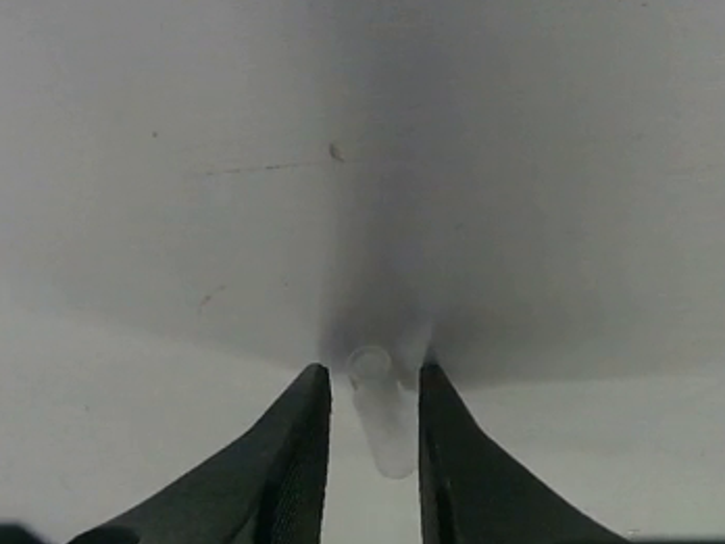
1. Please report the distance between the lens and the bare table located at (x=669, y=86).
Approx. 9.0cm
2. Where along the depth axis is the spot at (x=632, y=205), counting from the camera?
Approx. 10.5cm
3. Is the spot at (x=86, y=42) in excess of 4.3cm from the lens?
Yep
